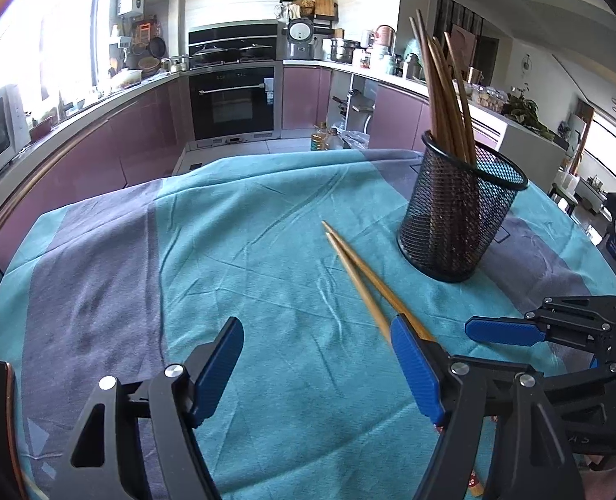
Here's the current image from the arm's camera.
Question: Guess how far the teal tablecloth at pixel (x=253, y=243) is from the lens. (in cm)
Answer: 20.3 centimetres

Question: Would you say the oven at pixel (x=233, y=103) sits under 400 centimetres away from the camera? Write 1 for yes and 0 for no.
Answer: 1

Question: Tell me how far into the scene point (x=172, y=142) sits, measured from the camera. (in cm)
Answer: 164.7 centimetres

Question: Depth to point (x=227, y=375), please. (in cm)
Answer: 9.0 centimetres

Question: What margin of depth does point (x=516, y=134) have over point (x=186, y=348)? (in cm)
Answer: 38.2 centimetres

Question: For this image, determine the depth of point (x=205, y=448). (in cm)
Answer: 9.3 centimetres

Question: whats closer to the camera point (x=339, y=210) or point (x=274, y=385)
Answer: Point (x=274, y=385)

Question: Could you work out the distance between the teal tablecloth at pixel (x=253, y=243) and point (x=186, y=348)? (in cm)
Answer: 9.9 centimetres

